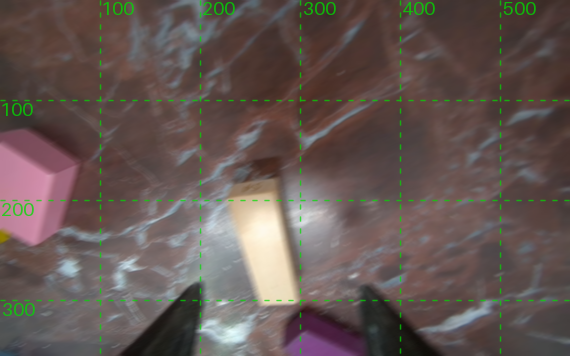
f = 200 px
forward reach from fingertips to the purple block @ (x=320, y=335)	17 mm
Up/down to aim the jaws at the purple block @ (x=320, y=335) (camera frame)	Down
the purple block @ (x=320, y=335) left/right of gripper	Right
